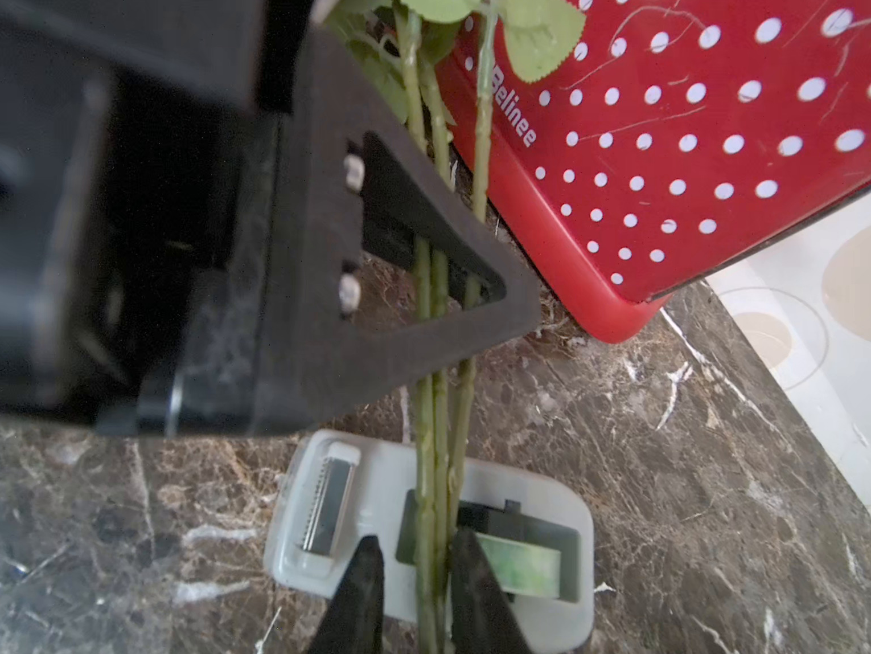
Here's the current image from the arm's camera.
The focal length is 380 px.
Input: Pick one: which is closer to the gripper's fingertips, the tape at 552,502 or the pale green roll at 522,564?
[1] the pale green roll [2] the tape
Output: [1]
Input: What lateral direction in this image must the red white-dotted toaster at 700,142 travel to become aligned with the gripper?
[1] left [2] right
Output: [1]
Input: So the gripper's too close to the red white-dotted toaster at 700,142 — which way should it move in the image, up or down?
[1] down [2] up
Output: [1]
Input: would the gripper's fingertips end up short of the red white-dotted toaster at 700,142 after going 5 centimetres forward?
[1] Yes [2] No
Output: [1]
